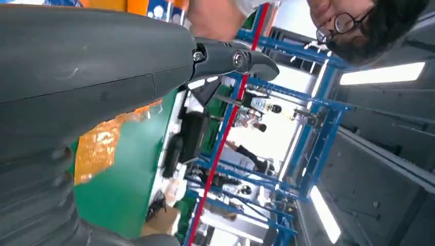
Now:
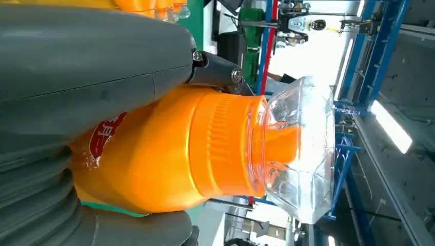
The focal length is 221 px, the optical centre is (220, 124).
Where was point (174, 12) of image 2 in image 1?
[147, 109]
